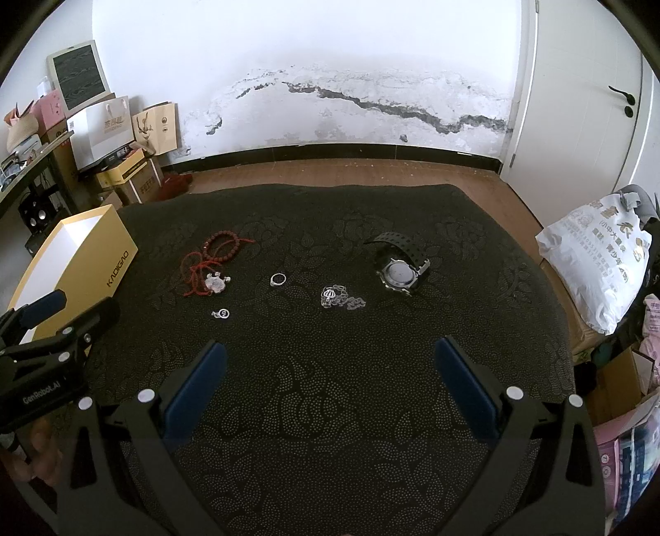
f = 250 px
Next: point <185, 342> or point <224, 302>, which is closer to the camera?
Options: point <224, 302> | point <185, 342>
point <185, 342>
Which lies at the greater depth: point <178, 88> or point <224, 409>?
Options: point <178, 88> | point <224, 409>
point <178, 88>
Please tell me the depth of point <341, 99> as seen from the camera.
Options: 122.4 inches | 77.6 inches | 49.2 inches | 31.2 inches
49.2 inches
How far back from the lens is point <163, 191>?
Options: 78.0 inches | 119.3 inches | 51.0 inches | 182.6 inches
51.0 inches
Work out how far point <462, 78> is from the camera's viewpoint.
Options: 74.5 inches | 134.1 inches | 41.4 inches | 23.0 inches
41.4 inches
